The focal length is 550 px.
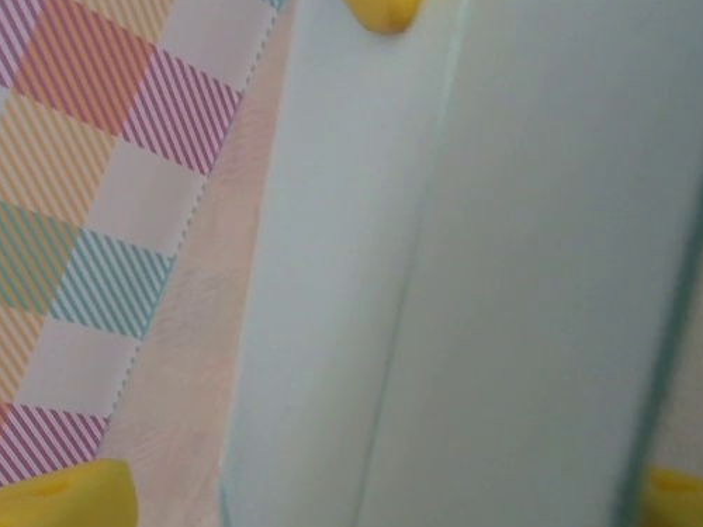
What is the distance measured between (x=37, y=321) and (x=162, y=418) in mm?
165

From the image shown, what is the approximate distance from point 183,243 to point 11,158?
0.15 m

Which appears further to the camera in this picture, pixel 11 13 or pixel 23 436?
pixel 23 436

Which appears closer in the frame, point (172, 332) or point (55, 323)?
point (172, 332)

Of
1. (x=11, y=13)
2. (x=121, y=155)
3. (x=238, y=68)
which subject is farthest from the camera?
(x=238, y=68)

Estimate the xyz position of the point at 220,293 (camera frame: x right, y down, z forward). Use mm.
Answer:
(-99, 22, 416)

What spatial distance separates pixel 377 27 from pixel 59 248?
489 mm

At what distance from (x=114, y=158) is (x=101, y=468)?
0.46 metres

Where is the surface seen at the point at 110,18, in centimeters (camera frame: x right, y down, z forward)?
(-20.3, -20.6, 46.8)

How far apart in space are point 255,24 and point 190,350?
12.45 inches

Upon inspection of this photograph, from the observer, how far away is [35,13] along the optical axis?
0.44 meters

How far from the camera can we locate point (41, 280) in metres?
0.49

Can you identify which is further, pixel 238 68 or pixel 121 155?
pixel 238 68

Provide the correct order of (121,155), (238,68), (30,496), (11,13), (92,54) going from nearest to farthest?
(30,496) → (11,13) → (92,54) → (121,155) → (238,68)

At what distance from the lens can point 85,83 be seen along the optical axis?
1.539 feet

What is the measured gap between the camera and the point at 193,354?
419 mm

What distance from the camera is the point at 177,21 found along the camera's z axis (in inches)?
19.52

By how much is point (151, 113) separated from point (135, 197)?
0.08 metres

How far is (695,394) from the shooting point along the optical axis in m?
0.16

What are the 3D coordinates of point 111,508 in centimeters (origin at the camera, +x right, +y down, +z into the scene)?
(-3.8, 3.8, 8.5)

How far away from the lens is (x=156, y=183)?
520mm

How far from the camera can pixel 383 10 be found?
0.236ft

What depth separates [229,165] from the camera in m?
0.48
